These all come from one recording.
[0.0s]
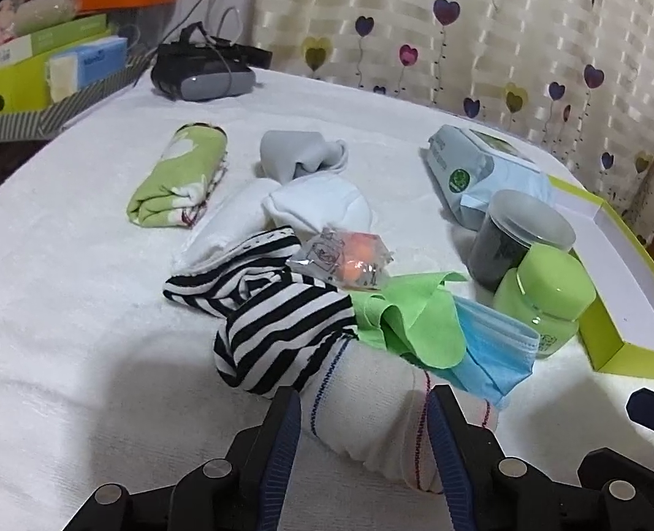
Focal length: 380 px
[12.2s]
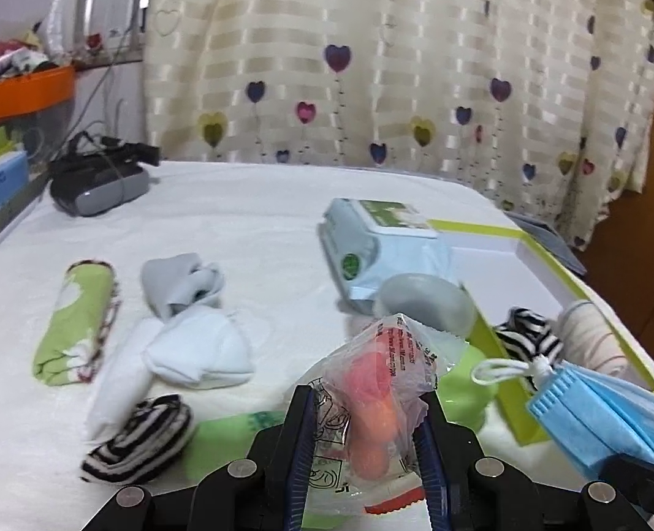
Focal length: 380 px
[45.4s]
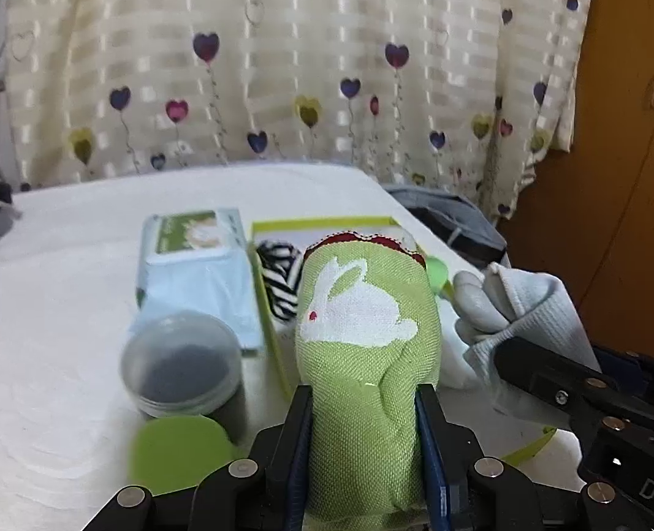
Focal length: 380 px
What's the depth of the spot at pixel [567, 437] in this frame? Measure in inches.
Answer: Around 8.5 in.
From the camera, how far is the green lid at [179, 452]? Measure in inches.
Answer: Roughly 5.6 in.
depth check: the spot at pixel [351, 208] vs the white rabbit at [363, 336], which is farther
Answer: The spot at pixel [351, 208] lies farther out.
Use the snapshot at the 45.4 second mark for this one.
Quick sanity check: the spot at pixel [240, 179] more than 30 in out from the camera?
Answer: No
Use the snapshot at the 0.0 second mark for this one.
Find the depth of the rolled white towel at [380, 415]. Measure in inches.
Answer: 4.9 in.
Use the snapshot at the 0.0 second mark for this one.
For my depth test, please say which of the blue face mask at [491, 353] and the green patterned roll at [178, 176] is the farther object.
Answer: The green patterned roll, by depth.
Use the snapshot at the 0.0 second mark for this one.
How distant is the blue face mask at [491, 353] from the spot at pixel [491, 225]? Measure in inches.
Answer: approx 4.5 in
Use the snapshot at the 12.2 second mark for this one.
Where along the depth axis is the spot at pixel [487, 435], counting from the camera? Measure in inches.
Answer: Roughly 8.7 in.
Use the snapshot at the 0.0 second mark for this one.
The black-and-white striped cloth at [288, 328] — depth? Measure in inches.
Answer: Depth: 5.9 in.
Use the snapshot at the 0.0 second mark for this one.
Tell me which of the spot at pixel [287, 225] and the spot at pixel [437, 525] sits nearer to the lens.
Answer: The spot at pixel [437, 525] sits closer.
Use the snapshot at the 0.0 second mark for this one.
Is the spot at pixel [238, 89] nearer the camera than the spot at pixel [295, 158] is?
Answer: No
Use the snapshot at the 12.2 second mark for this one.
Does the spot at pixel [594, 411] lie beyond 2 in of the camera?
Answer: Yes
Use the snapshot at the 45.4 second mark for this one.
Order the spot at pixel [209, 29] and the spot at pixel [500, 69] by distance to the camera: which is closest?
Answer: I'd say the spot at pixel [209, 29].
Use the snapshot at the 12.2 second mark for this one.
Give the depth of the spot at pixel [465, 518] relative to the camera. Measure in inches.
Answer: Around 2.3 in.
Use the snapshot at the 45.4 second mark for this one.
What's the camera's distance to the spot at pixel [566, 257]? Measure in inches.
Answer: 35.5 in.
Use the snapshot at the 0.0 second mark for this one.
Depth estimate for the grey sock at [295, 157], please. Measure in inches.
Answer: Close to 10.0 in.
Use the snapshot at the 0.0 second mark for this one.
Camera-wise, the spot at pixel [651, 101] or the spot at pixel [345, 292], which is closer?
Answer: The spot at pixel [345, 292], I think.
